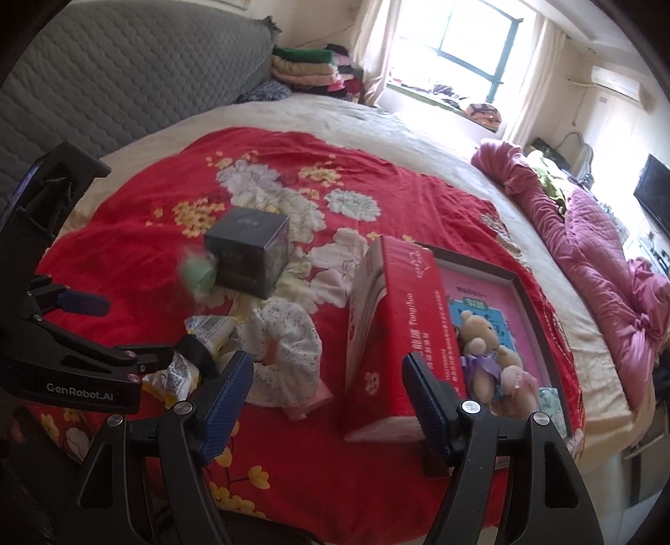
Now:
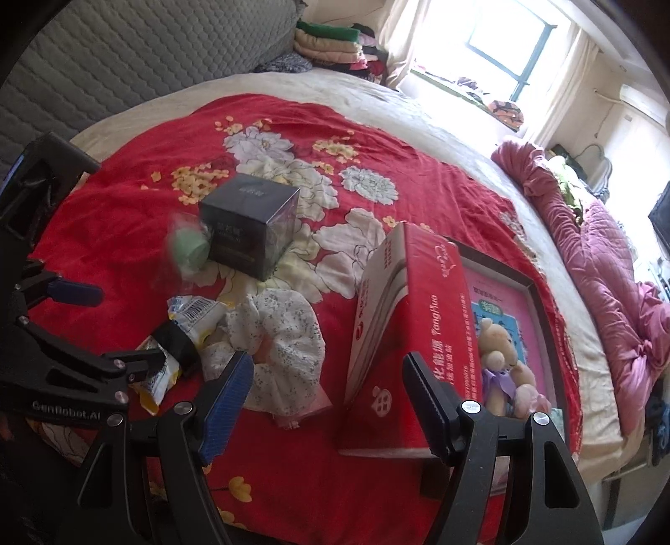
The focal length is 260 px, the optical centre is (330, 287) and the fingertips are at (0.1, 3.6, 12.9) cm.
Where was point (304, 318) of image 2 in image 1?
[302, 324]
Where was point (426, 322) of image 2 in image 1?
[404, 315]
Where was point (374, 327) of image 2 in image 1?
[362, 326]
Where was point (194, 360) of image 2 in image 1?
[212, 367]
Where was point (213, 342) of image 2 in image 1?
[227, 352]
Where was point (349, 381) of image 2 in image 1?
[347, 376]
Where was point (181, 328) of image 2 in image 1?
[199, 340]
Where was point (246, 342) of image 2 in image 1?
[256, 348]
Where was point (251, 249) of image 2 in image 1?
[252, 272]
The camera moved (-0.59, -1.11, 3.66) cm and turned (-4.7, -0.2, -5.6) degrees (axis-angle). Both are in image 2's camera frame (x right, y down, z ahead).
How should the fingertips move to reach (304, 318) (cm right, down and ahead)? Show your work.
In image 1: (302, 324)
Lens distortion: small
Corrected for the turn = (302, 324) rotated by (4.7, 0.2, 5.6) degrees = (301, 300)
Parallax in y = 300 - 318 = -18 px
Pixels from centre = 300 - 287 = 13 px
Depth = (focal length * move down - pixels from centre * move ahead) / parallax = (260 * (-1.11) - 13 * 3.66) / (-18) = (-288.6 - 47.58) / (-18) = -336.18 / (-18) = 18.7 cm
Right of the camera = (x - centre x) * depth / focal length = (304 - 330) * 18.7 / 260 = -1.9 cm
Down from the camera = (y - centre y) * depth / focal length = (318 - 287) * 18.7 / 260 = 2.2 cm
From the fingertips = (right, down, depth) - fingertips = (-1.9, 2.2, 18.7) - (0.1, 3.6, 12.9) = (-2.0, -1.4, 5.8) cm
Between the fingers? no
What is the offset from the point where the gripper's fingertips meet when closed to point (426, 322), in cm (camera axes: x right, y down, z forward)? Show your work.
In image 1: (404, 315)
Lens distortion: too large to triangulate
Depth by eye ~ 15.6 cm
Right of the camera ~ 6.2 cm
Down from the camera ~ 2.2 cm
From the fingertips = (right, down, depth) - fingertips = (6.2, 2.2, 15.6) - (0.1, 3.6, 12.9) = (6.1, -1.4, 2.7) cm
Between the fingers? no
